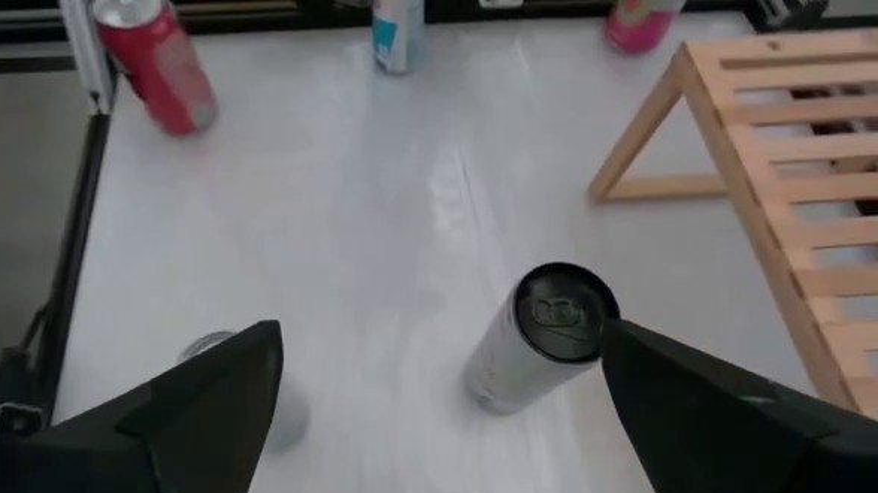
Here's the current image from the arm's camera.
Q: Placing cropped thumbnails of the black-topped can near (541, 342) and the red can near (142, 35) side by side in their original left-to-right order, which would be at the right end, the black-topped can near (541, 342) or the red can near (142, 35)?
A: The black-topped can
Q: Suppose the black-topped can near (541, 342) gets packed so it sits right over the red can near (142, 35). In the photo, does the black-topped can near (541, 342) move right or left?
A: Left
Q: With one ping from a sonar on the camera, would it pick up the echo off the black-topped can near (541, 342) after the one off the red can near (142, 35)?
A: No
